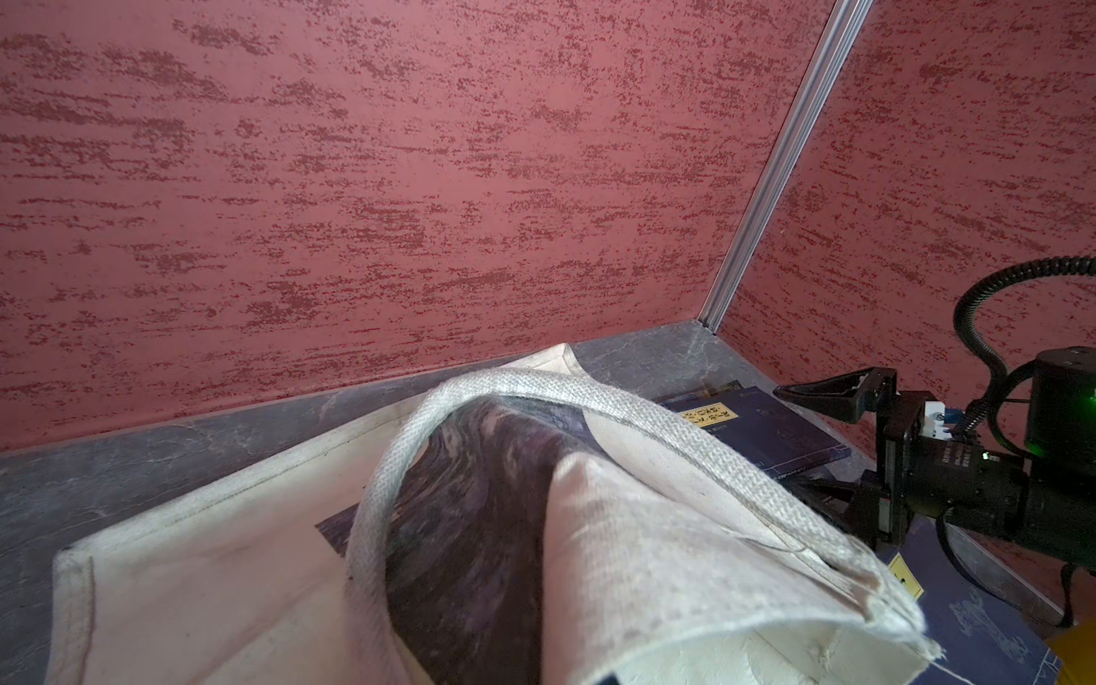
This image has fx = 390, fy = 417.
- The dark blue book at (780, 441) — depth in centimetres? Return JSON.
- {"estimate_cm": 45.9}
